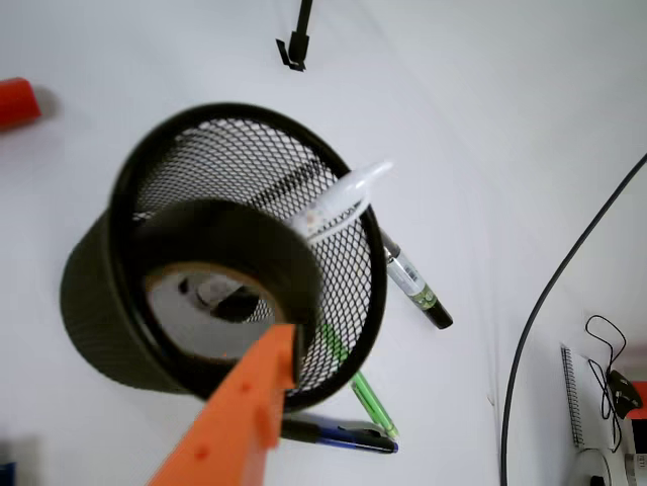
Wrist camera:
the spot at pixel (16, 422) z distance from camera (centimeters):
12.5
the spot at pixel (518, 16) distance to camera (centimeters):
36.4
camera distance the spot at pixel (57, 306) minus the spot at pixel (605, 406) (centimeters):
-52.1
